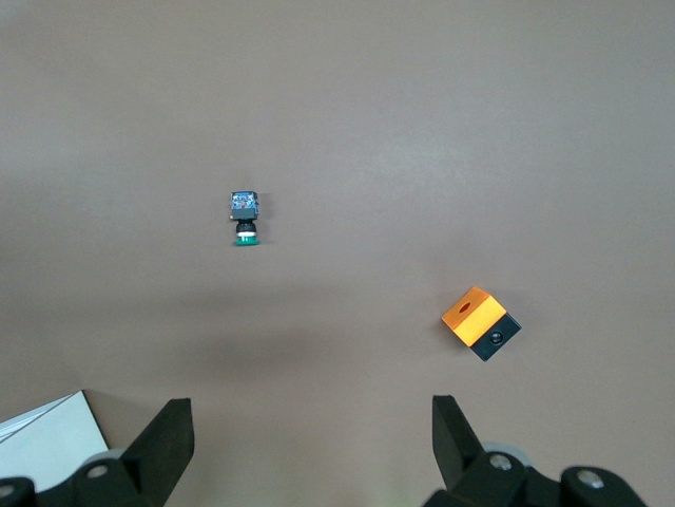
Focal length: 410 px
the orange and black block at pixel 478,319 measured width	0.088 m
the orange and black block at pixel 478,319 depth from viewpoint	0.561 m
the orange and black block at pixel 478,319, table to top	0.076 m
